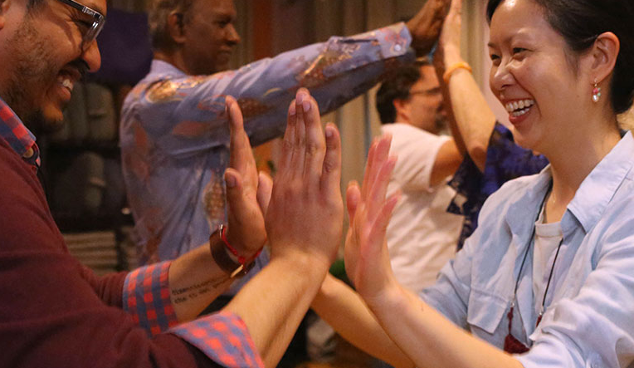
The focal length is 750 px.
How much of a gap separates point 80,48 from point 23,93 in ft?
0.35

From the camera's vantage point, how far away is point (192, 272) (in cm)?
132

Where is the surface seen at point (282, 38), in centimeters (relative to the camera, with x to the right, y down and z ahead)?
(-30, -125, 641)

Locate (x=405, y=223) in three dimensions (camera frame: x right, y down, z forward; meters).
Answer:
(0.34, 0.15, 2.91)

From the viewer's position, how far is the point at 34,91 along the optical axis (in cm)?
102

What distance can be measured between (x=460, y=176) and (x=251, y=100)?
759 mm

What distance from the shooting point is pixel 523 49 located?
134cm

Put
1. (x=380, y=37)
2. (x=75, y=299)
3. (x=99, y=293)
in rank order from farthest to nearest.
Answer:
(x=380, y=37) > (x=99, y=293) > (x=75, y=299)

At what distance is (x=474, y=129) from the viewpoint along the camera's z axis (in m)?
2.16

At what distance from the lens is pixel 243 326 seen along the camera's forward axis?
34.0 inches

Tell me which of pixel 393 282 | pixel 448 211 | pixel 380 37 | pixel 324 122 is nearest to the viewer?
pixel 393 282

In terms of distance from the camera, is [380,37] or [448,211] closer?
[380,37]

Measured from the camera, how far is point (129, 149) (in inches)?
82.9

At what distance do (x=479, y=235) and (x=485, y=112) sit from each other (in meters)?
0.70

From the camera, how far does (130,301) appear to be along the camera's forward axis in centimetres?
131

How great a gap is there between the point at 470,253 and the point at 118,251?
331cm

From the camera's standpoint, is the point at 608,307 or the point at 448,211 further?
the point at 448,211

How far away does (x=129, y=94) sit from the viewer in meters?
2.10

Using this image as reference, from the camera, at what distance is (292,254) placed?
98 centimetres

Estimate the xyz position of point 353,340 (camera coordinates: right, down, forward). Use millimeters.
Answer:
(72, 305, 1474)

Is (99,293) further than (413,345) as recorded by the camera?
Yes

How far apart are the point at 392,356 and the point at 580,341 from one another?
1.41ft

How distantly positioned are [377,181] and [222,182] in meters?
0.97
